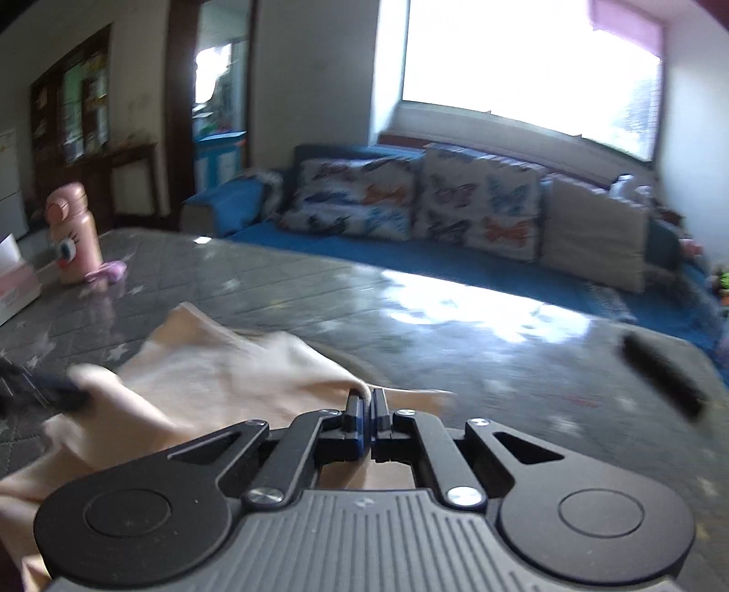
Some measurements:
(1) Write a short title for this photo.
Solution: Gripper Over Cloth in a Sunlit Room
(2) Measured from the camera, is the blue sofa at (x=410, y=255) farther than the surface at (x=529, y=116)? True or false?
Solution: False.
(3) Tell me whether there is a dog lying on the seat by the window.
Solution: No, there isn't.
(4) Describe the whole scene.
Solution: A black gripper is in the foreground, with a rumpled beige cloth on a dark, patterned tabletop just beyond it. A pink container with a cartoonish face stands on the left of the table, and a dark elongated object lies on the right. Behind the table is a blue sofa with butterfly-print cushions beneath a bright window.
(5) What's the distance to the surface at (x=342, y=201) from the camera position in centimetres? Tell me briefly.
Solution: The surface at (x=342, y=201) sits about 160 cm away.
